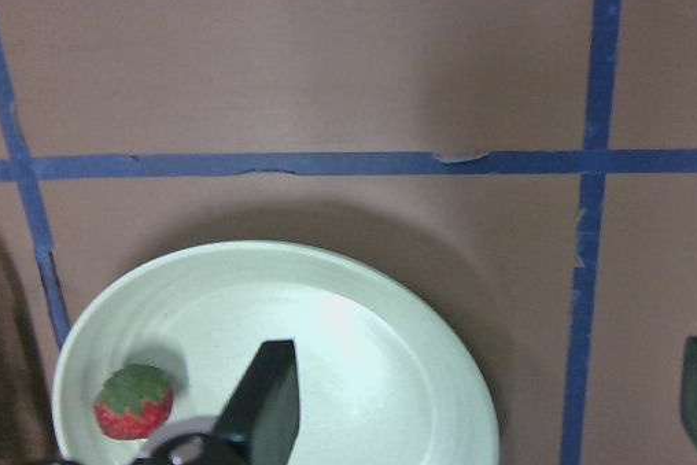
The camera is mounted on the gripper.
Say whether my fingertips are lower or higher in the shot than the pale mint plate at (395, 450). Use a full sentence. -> The fingertips are higher in the shot.
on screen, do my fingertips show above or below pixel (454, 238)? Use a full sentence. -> In the image, the fingertips are below pixel (454, 238).
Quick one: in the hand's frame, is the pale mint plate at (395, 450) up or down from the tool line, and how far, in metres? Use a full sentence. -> For the arm to point straight at the pale mint plate at (395, 450), its up/down shift in the tool frame is 0.104 metres down.
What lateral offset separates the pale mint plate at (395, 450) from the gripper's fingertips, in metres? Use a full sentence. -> The sideways correction needed to align the end effector with the pale mint plate at (395, 450) is 0.035 metres to the left.
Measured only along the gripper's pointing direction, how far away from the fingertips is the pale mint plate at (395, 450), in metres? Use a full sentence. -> To be level with the pale mint plate at (395, 450), the gripper must still advance 0.119 metres.
